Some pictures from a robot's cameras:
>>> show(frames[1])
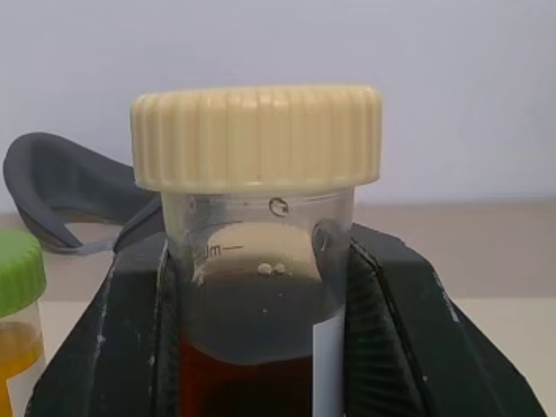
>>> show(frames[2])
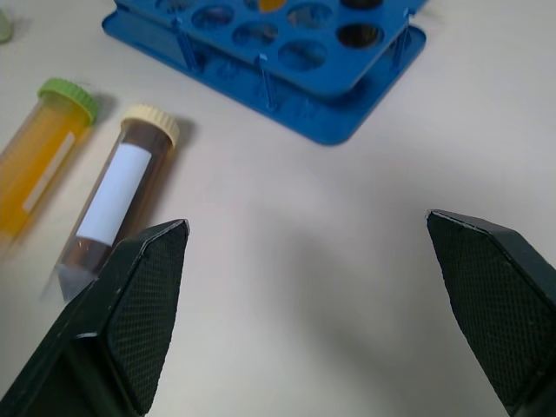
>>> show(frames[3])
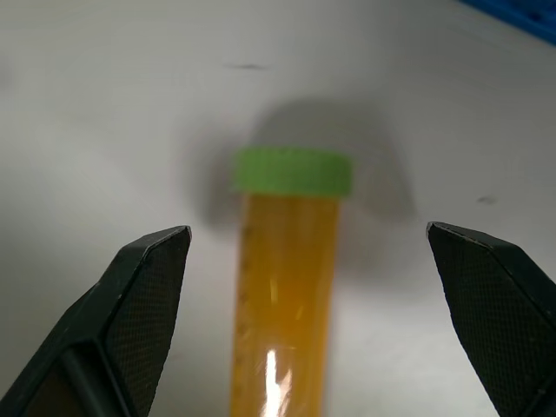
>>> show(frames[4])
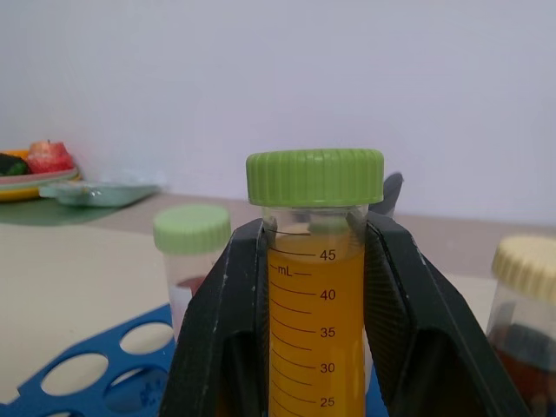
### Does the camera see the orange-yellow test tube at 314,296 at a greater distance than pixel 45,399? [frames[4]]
no

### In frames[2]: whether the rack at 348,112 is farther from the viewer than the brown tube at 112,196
yes

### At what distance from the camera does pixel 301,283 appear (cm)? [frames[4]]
8.2

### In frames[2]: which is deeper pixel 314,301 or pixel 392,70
pixel 392,70

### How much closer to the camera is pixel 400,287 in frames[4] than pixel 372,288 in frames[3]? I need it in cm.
4.6

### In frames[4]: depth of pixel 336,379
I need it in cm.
8.6

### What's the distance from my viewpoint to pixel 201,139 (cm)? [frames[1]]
7.2

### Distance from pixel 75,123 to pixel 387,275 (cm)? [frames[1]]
52.8

